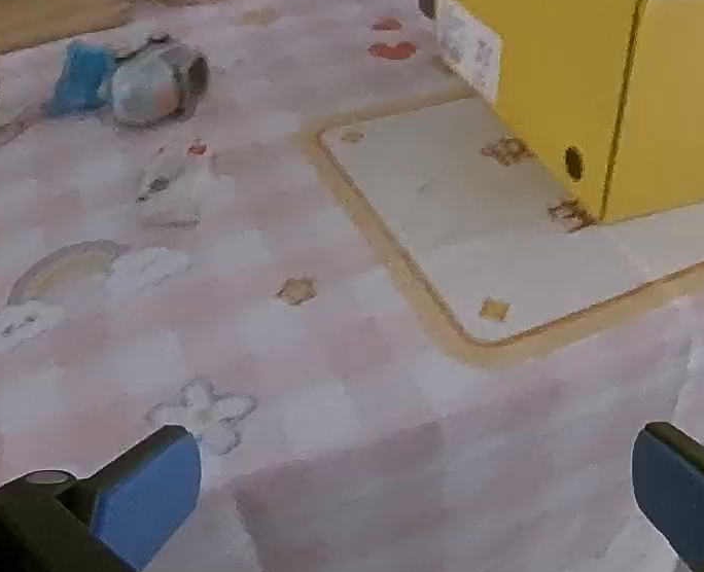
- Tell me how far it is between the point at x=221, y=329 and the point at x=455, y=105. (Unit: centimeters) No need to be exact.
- approx. 22 centimeters
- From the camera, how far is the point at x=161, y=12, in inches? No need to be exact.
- approx. 23 inches
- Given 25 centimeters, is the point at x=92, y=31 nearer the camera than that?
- no
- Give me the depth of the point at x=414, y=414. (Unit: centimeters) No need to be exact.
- approx. 28 centimeters
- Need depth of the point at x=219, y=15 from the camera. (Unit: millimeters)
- approx. 580 millimeters
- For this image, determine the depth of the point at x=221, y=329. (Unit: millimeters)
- approx. 317 millimeters
